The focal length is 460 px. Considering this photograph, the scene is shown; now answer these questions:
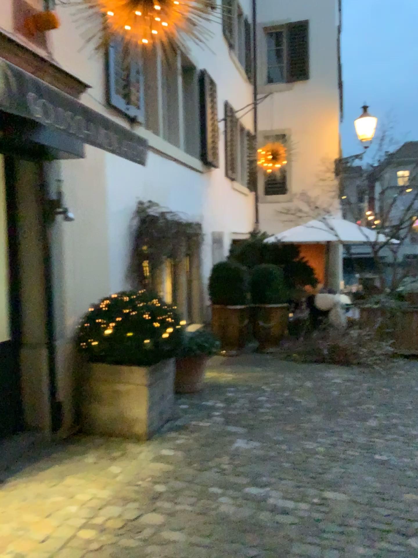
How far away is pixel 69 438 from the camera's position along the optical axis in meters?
3.52

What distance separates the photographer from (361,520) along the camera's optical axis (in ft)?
8.09

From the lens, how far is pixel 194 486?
2.79 metres

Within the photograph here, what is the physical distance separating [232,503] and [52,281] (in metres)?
2.02

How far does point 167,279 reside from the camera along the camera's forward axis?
16.0 feet

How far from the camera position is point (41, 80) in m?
2.54

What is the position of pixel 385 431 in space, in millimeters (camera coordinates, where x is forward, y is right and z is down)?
(3777, 1441, 1288)

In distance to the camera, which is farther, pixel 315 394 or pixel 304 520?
pixel 315 394

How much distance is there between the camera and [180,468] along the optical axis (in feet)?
9.91

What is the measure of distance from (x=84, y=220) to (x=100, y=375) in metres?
1.31

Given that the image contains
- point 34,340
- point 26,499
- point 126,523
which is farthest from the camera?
point 34,340

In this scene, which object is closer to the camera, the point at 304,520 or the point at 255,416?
the point at 304,520

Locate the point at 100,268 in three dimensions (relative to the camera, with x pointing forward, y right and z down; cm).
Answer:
(424, -99, -4)

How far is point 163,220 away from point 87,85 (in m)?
1.49

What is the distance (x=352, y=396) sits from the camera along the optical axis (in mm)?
4797

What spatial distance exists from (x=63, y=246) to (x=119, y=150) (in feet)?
3.70

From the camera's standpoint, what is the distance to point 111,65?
4270mm

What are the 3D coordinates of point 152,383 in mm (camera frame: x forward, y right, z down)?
(3711, -445, 883)

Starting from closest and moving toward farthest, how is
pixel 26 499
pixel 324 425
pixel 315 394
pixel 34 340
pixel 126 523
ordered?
pixel 126 523 → pixel 26 499 → pixel 34 340 → pixel 324 425 → pixel 315 394

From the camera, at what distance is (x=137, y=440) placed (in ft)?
11.5

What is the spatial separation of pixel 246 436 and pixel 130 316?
130 cm

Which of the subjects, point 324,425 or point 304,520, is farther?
point 324,425

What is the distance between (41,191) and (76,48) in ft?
4.04
